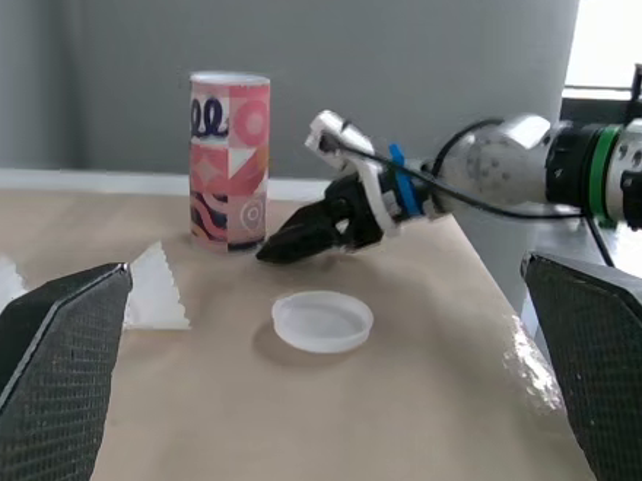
<question>What's the distance from my viewpoint to pixel [407, 177]?</question>
<answer>45.0 cm</answer>
<question>ok so pixel [404, 162] and pixel [479, 410], which one is further away from the camera in this shot</question>
<answer>pixel [404, 162]</answer>
<question>Estimate the distance that separates pixel [196, 124] and pixel [473, 461].</question>
<answer>32.8 cm</answer>
<question>Pixel [407, 177] is how far from pixel [164, 314]?</question>
<answer>21.2 cm</answer>
<question>Looking at this photo, what's the depth of pixel [164, 314]?</question>
<answer>36.7 cm</answer>
<question>Kindly provide the distance between pixel [479, 410] and pixel [404, 162].</question>
<answer>21.3 cm</answer>
